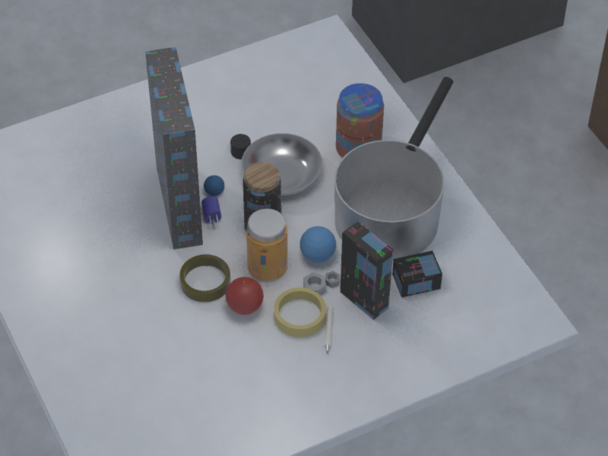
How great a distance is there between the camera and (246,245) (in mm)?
2864

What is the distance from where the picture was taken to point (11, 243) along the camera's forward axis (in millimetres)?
2944

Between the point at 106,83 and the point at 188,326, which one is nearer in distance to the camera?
the point at 188,326

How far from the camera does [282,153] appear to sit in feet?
10.11

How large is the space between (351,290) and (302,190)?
0.25m

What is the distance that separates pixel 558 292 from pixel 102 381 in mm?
1582

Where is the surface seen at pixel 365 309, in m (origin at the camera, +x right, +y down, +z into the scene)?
(0.110, 0.145, 2.835)

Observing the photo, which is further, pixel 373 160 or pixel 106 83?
pixel 106 83

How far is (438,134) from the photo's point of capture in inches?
170.49

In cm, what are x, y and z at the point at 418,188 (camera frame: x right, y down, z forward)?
(21.6, -7.5, 301.9)

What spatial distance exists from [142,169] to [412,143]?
1.719 feet

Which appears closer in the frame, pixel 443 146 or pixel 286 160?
pixel 286 160

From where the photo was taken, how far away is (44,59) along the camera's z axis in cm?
450.8

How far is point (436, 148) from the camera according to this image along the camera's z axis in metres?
3.10

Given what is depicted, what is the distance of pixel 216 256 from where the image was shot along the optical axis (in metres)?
2.90

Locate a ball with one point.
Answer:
(213, 185)

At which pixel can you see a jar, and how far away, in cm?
(267, 245), 280.7 cm

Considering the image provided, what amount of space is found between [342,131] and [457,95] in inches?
57.37

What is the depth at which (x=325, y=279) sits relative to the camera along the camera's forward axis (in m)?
2.88
